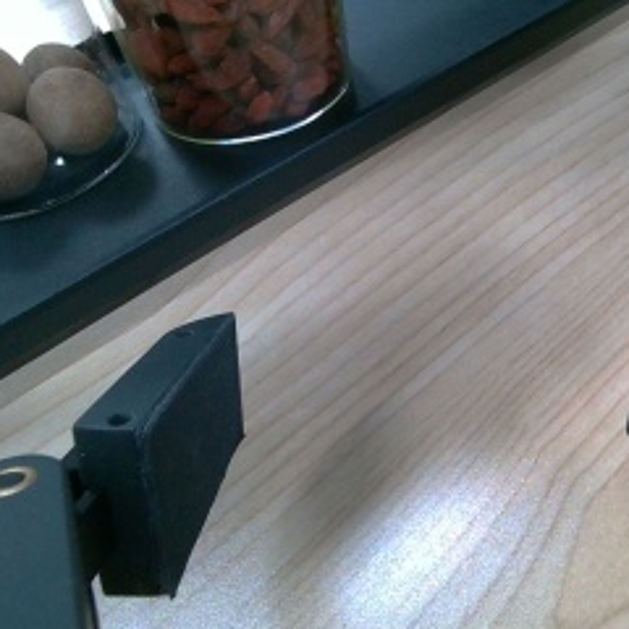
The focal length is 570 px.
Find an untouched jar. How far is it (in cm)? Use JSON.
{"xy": [237, 58], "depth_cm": 14.7}
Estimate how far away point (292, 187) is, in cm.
16.5
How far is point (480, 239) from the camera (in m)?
0.156
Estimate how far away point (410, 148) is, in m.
0.182
